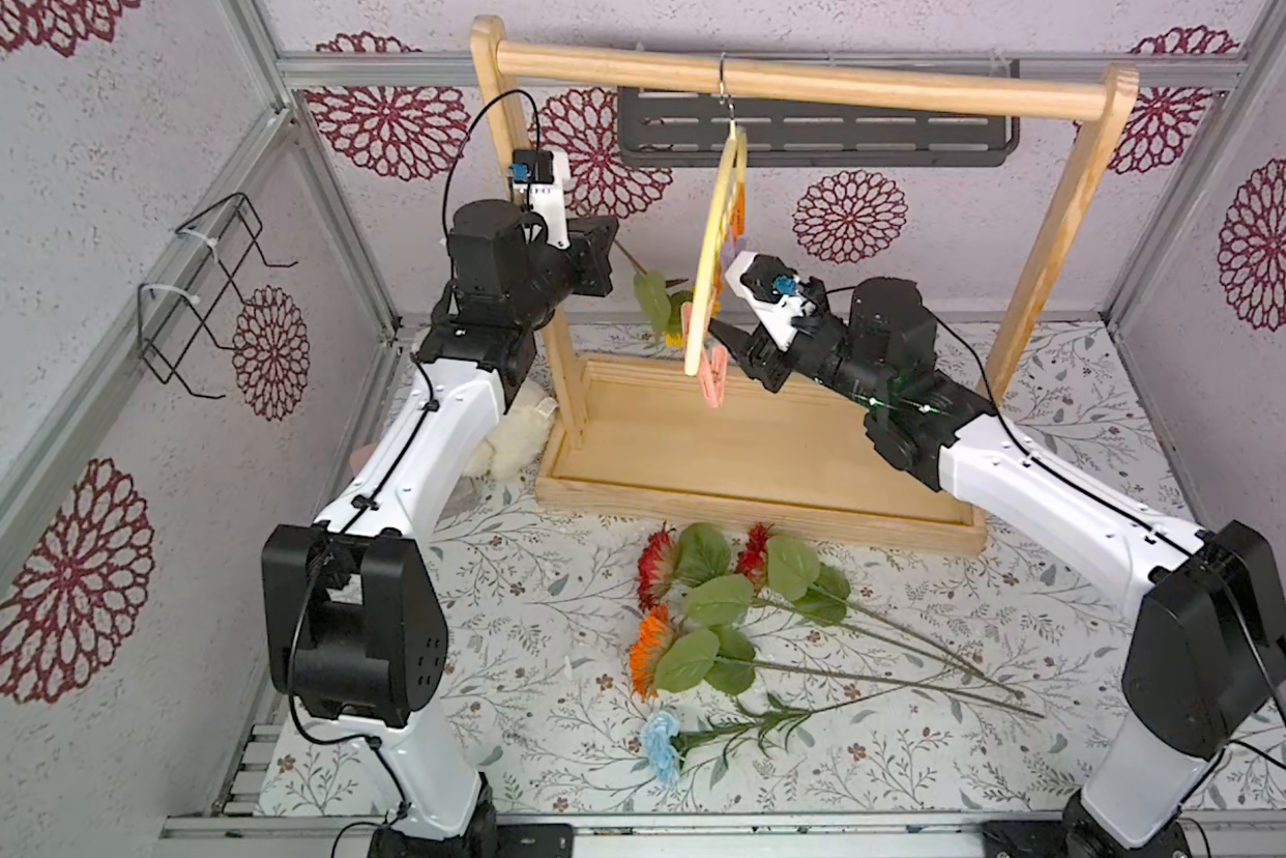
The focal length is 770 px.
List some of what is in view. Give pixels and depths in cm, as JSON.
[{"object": "orange artificial flower", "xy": [665, 657], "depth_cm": 81.8}, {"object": "blue artificial flower", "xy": [663, 742], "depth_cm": 78.8}]
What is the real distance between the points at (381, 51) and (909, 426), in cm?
79.2
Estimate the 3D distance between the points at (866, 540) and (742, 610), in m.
0.180
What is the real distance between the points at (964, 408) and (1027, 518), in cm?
10.3
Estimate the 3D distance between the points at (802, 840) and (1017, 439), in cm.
48.7
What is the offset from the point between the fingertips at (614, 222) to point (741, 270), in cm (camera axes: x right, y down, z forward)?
13.2, 8.2, -19.0
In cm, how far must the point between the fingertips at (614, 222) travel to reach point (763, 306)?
26.2
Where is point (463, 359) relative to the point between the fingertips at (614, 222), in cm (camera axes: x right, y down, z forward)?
-9.3, 15.7, -21.4
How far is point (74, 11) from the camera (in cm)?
66.9
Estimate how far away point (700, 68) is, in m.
0.634
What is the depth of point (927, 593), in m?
0.946
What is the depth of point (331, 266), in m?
1.137
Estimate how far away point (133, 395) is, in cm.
70.6
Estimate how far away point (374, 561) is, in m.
0.467
